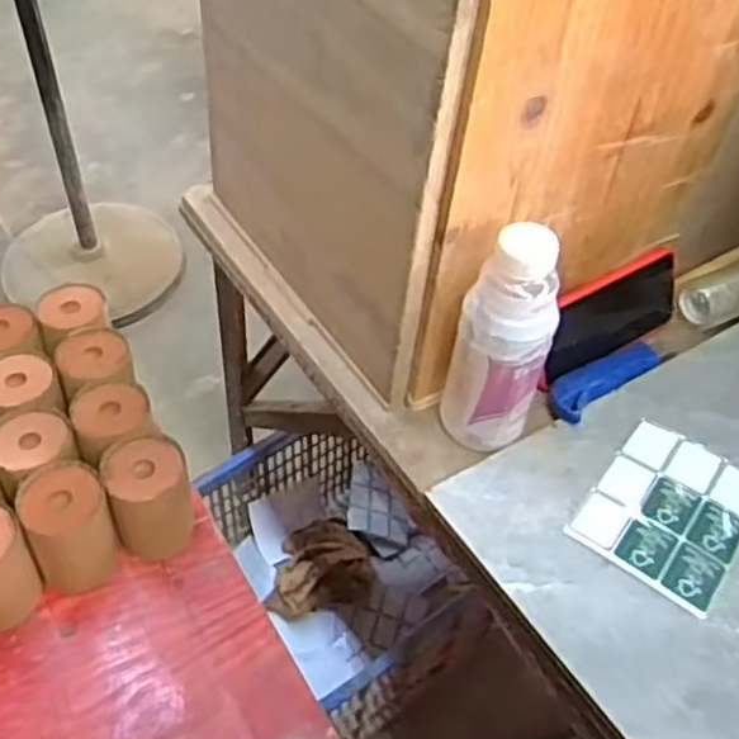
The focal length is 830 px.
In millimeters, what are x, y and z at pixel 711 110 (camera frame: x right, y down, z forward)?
(258, -198, 654)

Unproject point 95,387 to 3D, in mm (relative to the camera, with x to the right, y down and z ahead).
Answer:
(-296, 19, 871)

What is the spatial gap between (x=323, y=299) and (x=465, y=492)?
0.209 meters

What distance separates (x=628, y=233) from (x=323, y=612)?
0.762 m

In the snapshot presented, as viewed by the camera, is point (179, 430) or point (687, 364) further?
point (179, 430)

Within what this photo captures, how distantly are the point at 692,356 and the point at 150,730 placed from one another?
0.595 meters

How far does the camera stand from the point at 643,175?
26.15 inches

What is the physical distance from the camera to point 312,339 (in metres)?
0.757

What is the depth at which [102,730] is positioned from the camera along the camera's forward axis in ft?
2.474

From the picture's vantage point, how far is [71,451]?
0.836m

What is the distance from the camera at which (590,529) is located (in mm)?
641

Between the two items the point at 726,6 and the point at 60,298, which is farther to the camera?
the point at 60,298

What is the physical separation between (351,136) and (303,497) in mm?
814

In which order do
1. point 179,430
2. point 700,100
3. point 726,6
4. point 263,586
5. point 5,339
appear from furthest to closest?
point 179,430, point 263,586, point 5,339, point 700,100, point 726,6

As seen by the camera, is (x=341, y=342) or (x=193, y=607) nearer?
(x=341, y=342)

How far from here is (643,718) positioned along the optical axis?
0.551 m

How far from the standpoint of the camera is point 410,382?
697 millimetres

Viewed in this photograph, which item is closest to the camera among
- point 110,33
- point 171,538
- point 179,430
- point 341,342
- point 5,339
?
point 341,342

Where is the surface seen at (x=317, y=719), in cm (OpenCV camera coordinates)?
(-5.0, 31.7, 77.8)

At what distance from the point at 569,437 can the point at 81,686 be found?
501 mm

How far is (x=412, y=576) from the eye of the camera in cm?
128.6

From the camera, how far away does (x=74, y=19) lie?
8.023ft

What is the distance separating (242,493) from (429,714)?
41.9 centimetres
